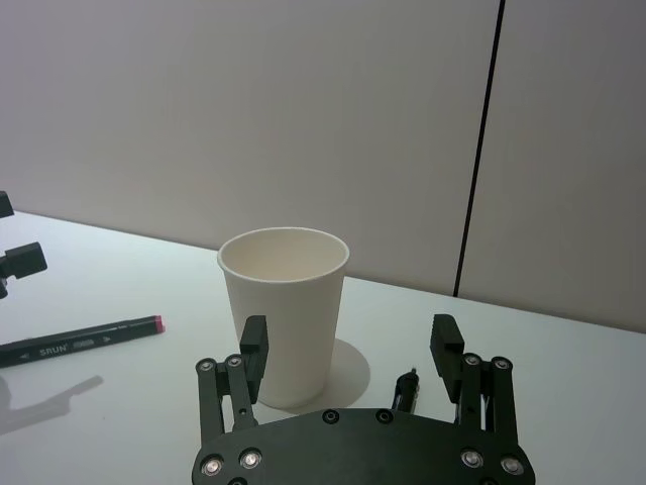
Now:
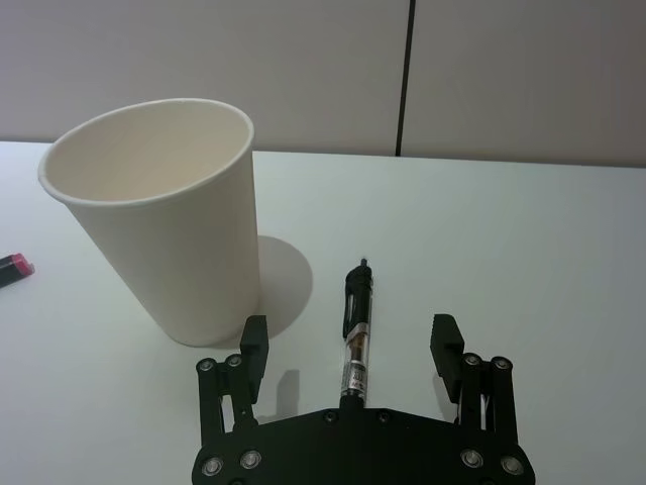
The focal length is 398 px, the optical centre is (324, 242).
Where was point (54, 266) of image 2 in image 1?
[179, 330]
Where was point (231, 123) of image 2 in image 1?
[335, 248]
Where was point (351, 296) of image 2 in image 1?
[399, 395]
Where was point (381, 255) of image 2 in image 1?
[429, 370]
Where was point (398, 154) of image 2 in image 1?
[455, 295]
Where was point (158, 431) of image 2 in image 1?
hidden
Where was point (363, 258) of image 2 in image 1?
[414, 368]
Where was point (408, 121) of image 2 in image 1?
[466, 270]
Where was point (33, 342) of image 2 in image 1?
[157, 379]
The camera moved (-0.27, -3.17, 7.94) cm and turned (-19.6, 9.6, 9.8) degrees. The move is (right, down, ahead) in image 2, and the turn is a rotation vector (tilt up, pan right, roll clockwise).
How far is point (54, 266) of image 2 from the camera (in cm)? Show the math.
In image 1: (179, 330)
Lens distortion: small
Corrected for the turn = (179, 330) rotated by (19.6, -9.6, -9.8) degrees = (110, 224)
Disparity in x = 110 - 54 = 56 px
Pixels from centre = 110 - 324 = -214 px
Depth = (focal length × move right - pixels from centre × move ahead) / disparity = (398 × (-0.27) - (-214) × 7.94) / 56 = (-107.46 - (-1699.16)) / 56 = 1591.7 / 56 = 28.4 cm
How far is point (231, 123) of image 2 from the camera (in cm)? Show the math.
In image 1: (335, 248)
Lens distortion: small
Corrected for the turn = (335, 248) rotated by (19.6, -9.6, -9.8) degrees = (255, 111)
Disparity in x = 255 - 231 = 24 px
Pixels from centre = 255 - 324 = -69 px
Depth = (focal length × move right - pixels from centre × move ahead) / disparity = (398 × (-0.27) - (-69) × 7.94) / 24 = (-107.46 - (-547.86)) / 24 = 440.4 / 24 = 18.3 cm
